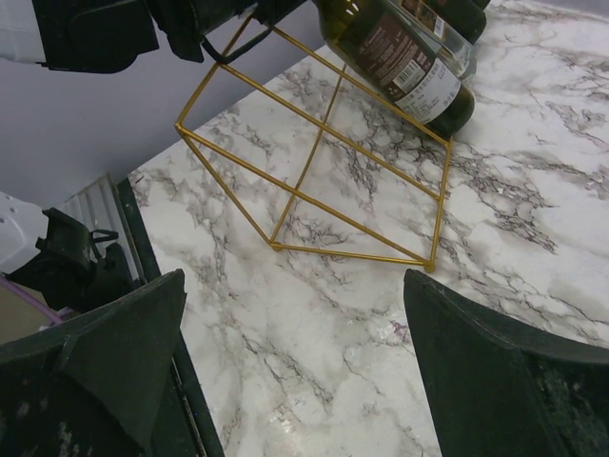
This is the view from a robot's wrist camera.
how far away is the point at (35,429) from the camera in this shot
It's roughly 3 in from the lens.
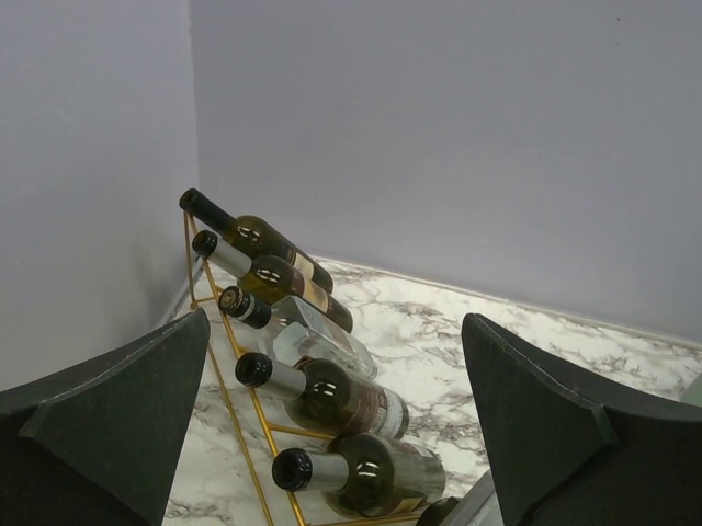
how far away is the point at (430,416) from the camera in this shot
It's roughly 25 in from the lens.
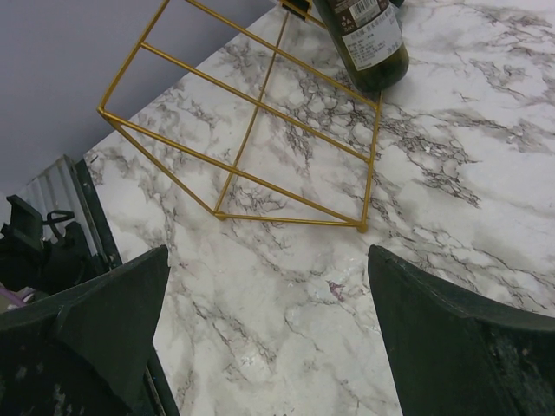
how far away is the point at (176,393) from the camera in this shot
It's roughly 14 in from the lens.
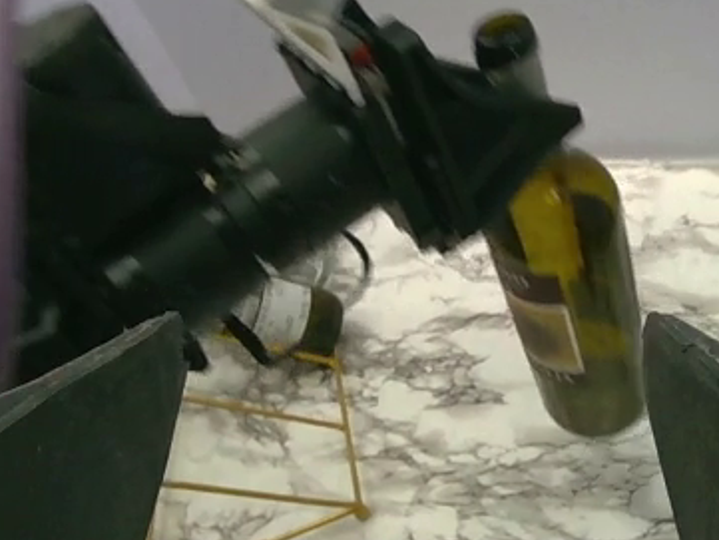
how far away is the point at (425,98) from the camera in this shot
It's roughly 11 in from the lens.
